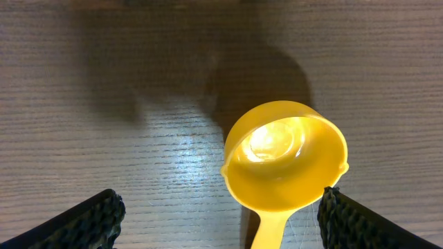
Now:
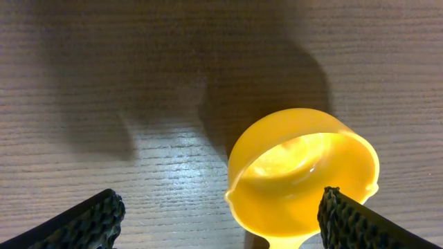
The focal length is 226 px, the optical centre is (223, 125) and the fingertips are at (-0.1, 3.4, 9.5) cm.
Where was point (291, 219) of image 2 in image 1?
[279, 198]
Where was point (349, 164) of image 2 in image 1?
[325, 148]
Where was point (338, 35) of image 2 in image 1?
[314, 42]
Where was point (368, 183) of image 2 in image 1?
[340, 162]
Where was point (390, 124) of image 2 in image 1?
[364, 117]
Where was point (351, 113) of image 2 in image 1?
[330, 108]
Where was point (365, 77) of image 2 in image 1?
[339, 77]
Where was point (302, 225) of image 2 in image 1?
[288, 202]
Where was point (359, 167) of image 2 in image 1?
[333, 149]
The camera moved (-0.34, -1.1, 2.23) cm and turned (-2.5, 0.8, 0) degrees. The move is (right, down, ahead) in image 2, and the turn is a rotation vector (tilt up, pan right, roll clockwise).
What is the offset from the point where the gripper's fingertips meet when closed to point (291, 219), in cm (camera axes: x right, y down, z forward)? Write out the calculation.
In image 1: (279, 198)
Lens distortion: small
Corrected for the turn = (279, 198) rotated by (2.5, -0.8, 0) degrees = (275, 187)
Parallax in y = 187 - 219 = -32 px
Pixels from centre = 187 - 125 = 62 px
Depth = (focal length * move down - pixels from centre * move ahead) / parallax = (226 * (-1.1) - 62 * 2.23) / (-32) = (-248.6 - 138.26) / (-32) = -386.86 / (-32) = 12.1 cm
Right of the camera = (x - centre x) * depth / focal length = (291 - 223) * 12.1 / 226 = 3.6 cm
Down from the camera = (y - centre y) * depth / focal length = (219 - 125) * 12.1 / 226 = 5.0 cm
Offset = (right, down, depth) - fingertips = (3.6, 5.0, 12.1) - (-0.1, 3.4, 9.5) = (3.7, 1.6, 2.6) cm
Would closing now pinch that exact spot? no
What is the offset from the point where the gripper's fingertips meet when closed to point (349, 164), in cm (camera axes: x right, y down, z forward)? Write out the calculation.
In image 1: (325, 148)
Lens distortion: small
Corrected for the turn = (325, 148) rotated by (2.5, -0.8, 0) degrees = (321, 138)
Parallax in x = 321 - 349 = -28 px
Pixels from centre = 321 - 223 = 98 px
Depth = (focal length * move right - pixels from centre * move ahead) / parallax = (226 * (-0.34) - 98 * 2.23) / (-28) = (-76.84 - 218.54) / (-28) = -295.38 / (-28) = 10.5 cm
Right of the camera = (x - centre x) * depth / focal length = (349 - 223) * 10.5 / 226 = 5.9 cm
Down from the camera = (y - centre y) * depth / focal length = (164 - 125) * 10.5 / 226 = 1.8 cm
Offset = (right, down, depth) - fingertips = (5.9, 1.8, 10.5) - (-0.1, 3.4, 9.5) = (6.0, -1.6, 1.0) cm
Would closing now pinch that exact spot? no
